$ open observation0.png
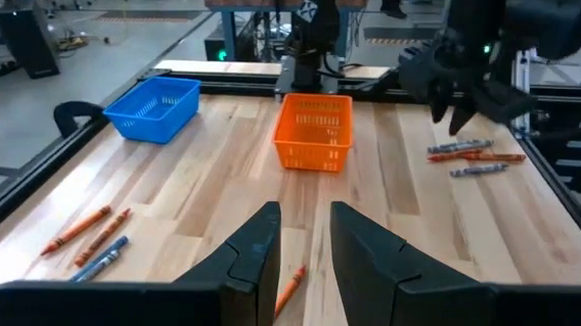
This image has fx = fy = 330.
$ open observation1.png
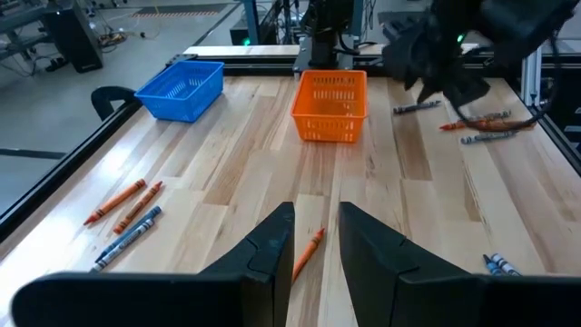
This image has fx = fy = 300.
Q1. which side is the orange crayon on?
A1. Left.

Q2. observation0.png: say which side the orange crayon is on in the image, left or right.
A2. Left.

